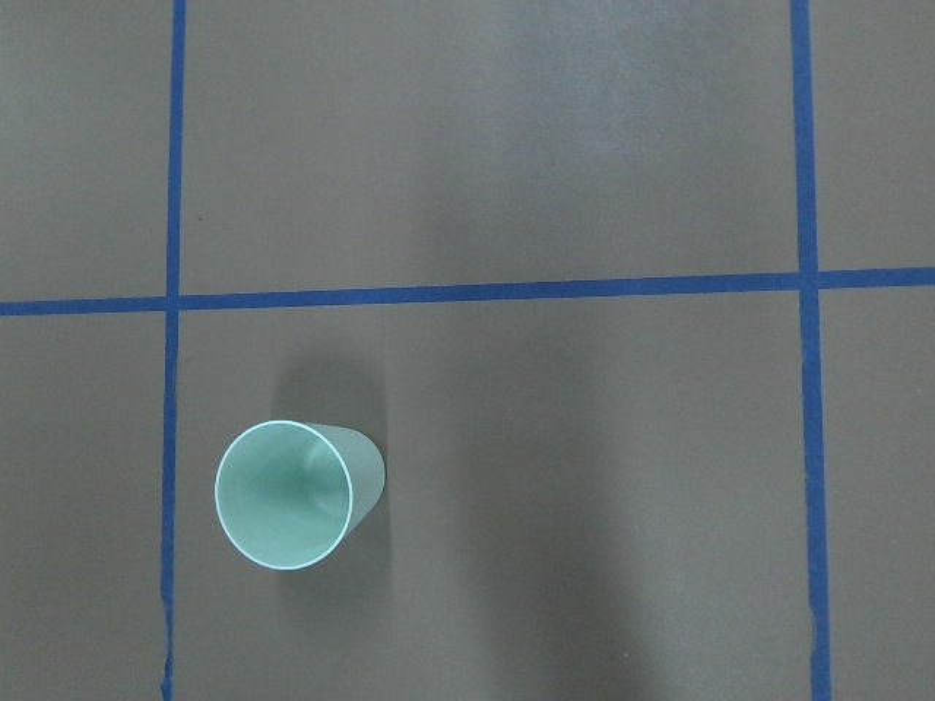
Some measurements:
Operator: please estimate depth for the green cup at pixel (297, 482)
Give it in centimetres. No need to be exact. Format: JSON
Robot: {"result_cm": 43}
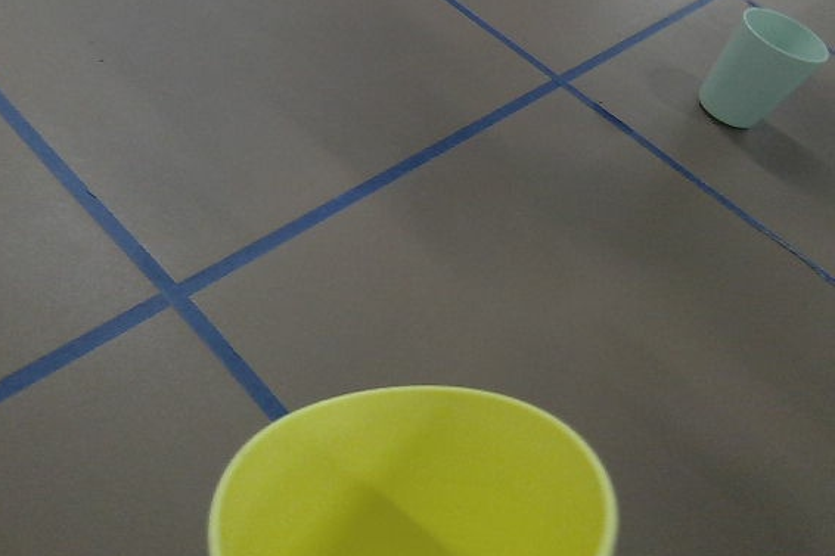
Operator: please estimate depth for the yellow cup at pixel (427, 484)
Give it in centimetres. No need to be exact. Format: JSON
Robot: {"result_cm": 16}
